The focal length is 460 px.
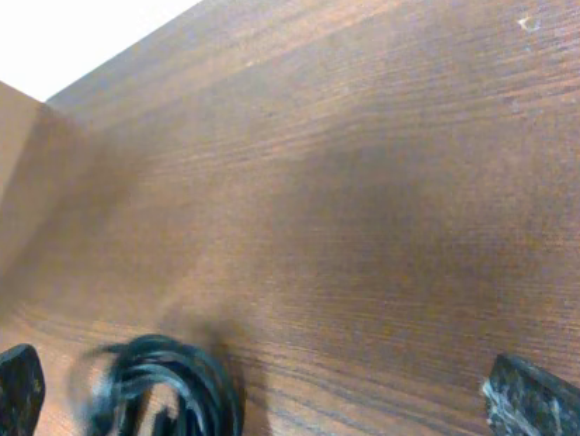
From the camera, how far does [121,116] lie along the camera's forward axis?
0.579 m

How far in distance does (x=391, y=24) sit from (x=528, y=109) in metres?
0.125

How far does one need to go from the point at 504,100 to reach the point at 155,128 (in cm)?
36.9

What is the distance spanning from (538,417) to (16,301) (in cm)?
64.9

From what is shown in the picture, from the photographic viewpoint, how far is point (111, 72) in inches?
26.63

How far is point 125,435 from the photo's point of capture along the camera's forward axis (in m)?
0.309

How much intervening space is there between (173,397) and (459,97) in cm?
25.8

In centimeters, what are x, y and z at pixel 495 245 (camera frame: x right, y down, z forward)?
(9.2, 1.2, 20.9)

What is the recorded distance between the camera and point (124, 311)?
39.6 centimetres

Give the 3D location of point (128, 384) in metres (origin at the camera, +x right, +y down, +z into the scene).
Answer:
(-0.105, 0.108, 0.292)

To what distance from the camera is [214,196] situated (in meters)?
0.370

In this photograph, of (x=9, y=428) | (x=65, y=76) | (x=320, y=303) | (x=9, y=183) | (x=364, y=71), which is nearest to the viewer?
(x=9, y=428)

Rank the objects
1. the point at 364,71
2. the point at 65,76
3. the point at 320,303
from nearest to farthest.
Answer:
1. the point at 320,303
2. the point at 364,71
3. the point at 65,76

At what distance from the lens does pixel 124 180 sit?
499 mm

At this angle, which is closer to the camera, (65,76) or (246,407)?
(246,407)

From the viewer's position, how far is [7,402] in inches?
3.16

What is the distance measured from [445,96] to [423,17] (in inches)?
2.67

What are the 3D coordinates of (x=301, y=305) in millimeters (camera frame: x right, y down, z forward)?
(6, 51, 269)

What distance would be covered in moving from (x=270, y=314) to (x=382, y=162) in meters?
0.114

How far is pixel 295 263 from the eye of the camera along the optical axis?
0.932 feet

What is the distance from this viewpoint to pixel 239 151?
370mm

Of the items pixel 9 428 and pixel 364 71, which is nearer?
pixel 9 428

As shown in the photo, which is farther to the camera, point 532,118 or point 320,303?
point 320,303
